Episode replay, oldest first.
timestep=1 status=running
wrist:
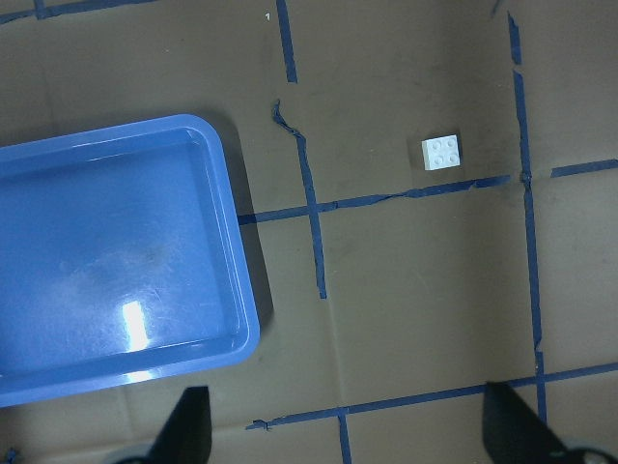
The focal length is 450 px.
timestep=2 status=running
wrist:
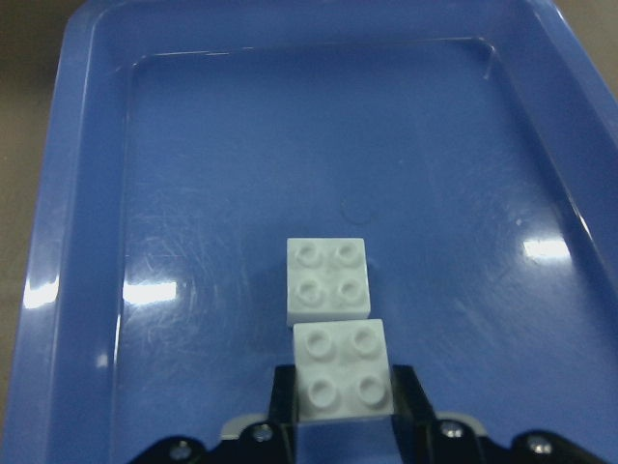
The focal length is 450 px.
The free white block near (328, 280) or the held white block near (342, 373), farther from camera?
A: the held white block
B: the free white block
B
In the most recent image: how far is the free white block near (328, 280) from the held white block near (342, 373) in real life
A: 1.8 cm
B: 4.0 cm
B
